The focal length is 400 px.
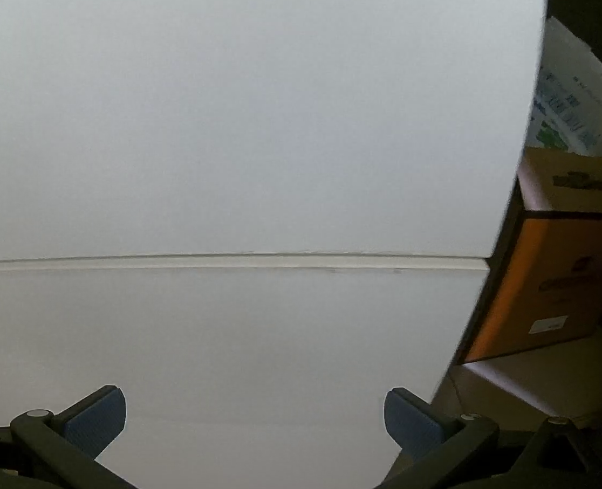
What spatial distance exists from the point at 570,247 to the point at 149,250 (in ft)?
2.280

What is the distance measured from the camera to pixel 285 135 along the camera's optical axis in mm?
205

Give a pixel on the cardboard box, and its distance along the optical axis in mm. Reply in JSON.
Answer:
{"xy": [562, 266], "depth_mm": 633}

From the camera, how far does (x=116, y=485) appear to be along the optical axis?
5.6 centimetres

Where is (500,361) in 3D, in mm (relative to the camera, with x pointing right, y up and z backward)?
(379, -204, -665)

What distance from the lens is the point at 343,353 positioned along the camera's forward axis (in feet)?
0.994

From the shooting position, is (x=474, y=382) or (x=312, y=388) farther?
(x=474, y=382)

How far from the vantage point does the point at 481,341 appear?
2.193ft

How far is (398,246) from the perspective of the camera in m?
0.247

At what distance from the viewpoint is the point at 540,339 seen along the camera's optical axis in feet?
2.331

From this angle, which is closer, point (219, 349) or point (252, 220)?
point (252, 220)

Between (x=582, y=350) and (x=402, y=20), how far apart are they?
0.816 metres

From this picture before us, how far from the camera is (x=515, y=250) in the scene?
0.587m

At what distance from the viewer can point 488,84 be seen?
7.44 inches

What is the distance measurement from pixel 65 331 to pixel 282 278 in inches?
7.36

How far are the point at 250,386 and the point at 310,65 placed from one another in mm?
257

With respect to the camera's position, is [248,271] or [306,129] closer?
[306,129]

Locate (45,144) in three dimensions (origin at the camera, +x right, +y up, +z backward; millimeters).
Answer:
(-144, 63, -194)
